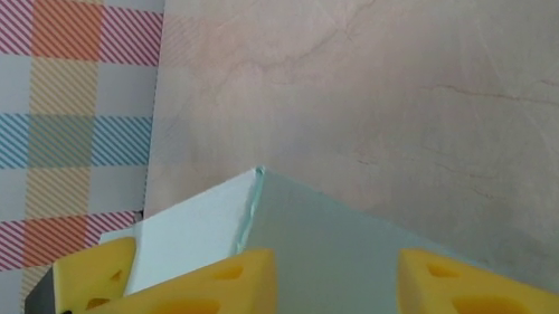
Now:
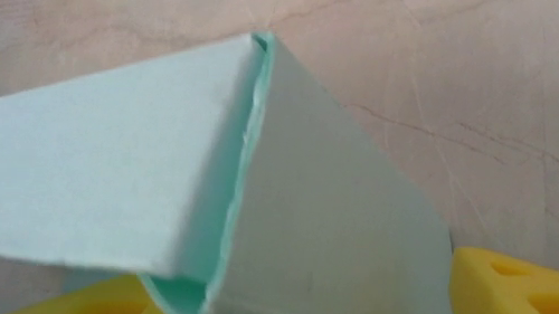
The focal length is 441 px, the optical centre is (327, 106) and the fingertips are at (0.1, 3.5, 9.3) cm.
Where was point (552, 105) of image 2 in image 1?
out of view
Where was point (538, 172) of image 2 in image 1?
out of view
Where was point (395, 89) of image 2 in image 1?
[470, 59]
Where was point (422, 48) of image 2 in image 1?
[482, 6]
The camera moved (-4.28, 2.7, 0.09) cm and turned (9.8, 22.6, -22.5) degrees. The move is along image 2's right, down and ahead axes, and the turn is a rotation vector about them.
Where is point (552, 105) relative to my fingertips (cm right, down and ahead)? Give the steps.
Same point in image 1: out of view, so can't triangulate
Estimated depth ≈ 14.3 cm
Right of the camera = (x - centre x) × depth / focal length = (552 - 327) × 14.3 / 441 = 7.3 cm
Down from the camera = (y - centre y) × depth / focal length = (105 - 106) × 14.3 / 441 = 0.0 cm
Offset = (right, down, depth) - fingertips = (7.3, 0.0, 14.3) - (0.1, 3.5, 9.3) = (7.2, -3.5, 5.0) cm
Between the fingers? no
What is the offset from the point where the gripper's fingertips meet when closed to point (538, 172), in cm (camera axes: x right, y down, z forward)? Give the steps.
Same point in image 1: out of view, so can't triangulate
Estimated depth ≈ 13.7 cm
Right of the camera = (x - centre x) × depth / focal length = (538 - 327) × 13.7 / 441 = 6.6 cm
Down from the camera = (y - centre y) × depth / focal length = (172 - 106) × 13.7 / 441 = 2.1 cm
Offset = (right, down, depth) - fingertips = (6.6, 2.1, 13.7) - (0.1, 3.5, 9.3) = (6.5, -1.4, 4.4) cm
Between the fingers? no
